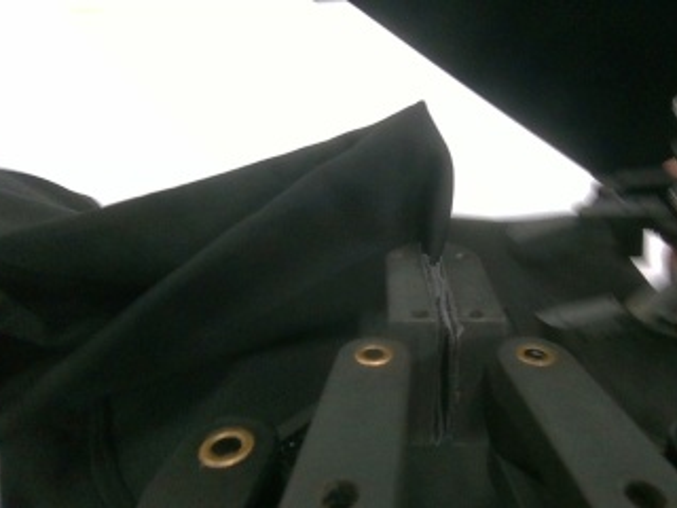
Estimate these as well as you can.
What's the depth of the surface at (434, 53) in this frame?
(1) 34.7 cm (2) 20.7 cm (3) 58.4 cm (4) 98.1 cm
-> 3
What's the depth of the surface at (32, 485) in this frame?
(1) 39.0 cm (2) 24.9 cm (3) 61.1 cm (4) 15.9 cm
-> 4
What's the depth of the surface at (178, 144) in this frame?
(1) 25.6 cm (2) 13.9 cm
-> 1
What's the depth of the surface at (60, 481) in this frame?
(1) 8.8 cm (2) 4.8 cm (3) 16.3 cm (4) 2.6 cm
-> 3
